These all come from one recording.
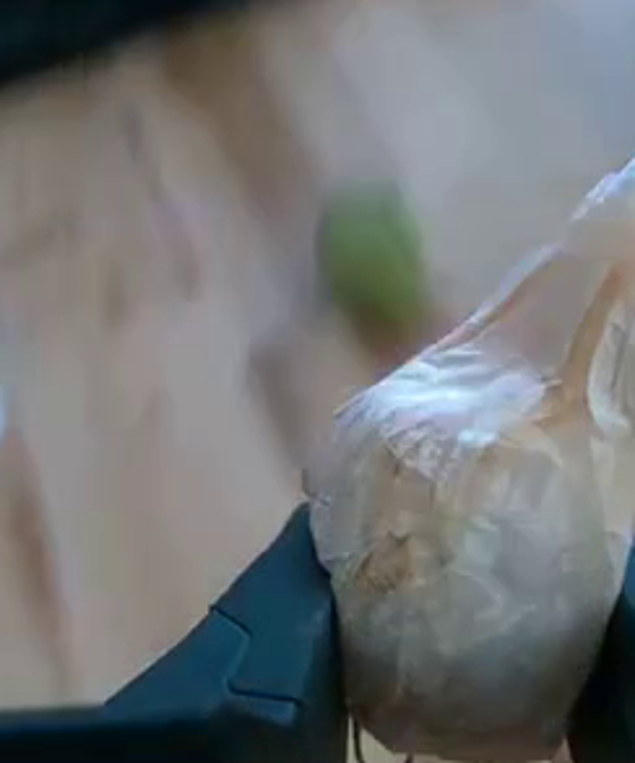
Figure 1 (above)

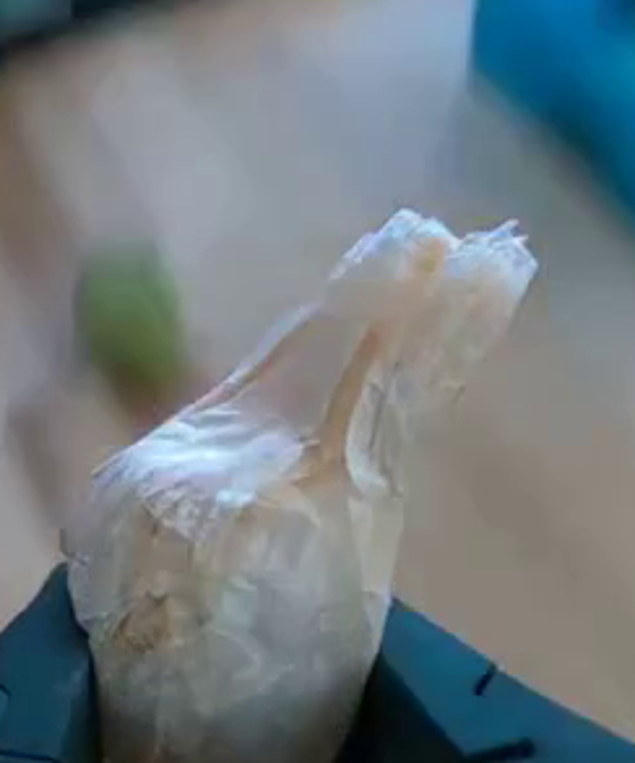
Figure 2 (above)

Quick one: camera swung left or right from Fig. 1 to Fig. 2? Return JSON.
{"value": "right"}
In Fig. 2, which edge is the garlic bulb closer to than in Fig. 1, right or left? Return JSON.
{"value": "left"}
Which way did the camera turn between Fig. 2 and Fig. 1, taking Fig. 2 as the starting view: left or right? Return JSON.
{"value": "left"}
